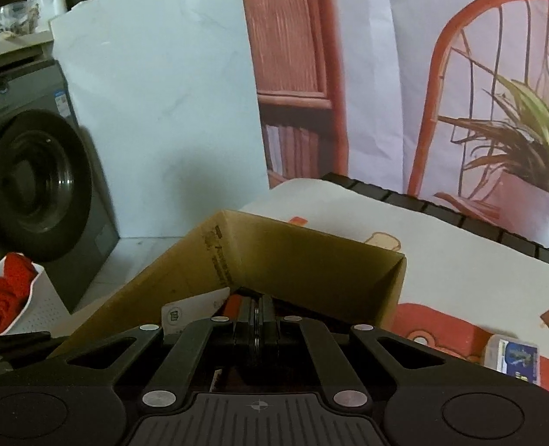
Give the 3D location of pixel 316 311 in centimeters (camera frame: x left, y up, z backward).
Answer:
(-3.5, -7.3, -26.4)

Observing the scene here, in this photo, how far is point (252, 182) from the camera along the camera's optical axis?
1118 mm

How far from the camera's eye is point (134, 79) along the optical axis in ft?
3.081

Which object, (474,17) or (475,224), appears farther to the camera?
(475,224)

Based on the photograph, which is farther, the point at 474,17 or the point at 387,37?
the point at 387,37

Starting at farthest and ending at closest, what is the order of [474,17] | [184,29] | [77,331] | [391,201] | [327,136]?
[184,29] > [327,136] > [391,201] > [474,17] > [77,331]

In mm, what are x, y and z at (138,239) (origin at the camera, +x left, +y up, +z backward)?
(579, -70, -1307)

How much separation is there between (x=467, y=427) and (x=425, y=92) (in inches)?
16.85

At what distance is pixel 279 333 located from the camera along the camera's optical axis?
0.099 m

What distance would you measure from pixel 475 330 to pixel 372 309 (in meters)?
0.121

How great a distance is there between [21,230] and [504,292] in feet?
3.587

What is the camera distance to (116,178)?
1167 mm

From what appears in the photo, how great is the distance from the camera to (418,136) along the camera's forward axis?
1.373 ft

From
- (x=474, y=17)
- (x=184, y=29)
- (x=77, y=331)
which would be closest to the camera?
(x=77, y=331)

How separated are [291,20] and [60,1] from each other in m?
0.997

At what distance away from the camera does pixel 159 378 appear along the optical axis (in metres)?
0.060

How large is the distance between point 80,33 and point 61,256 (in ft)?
2.545

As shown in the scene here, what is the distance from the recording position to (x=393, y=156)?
0.463 meters

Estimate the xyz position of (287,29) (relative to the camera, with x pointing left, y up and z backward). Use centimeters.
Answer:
(-2.6, 31.3, -45.9)

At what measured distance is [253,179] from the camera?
43.65 inches

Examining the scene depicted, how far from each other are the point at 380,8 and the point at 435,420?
0.454 m

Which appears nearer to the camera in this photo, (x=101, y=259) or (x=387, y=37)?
(x=387, y=37)

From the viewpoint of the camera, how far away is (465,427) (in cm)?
4.3
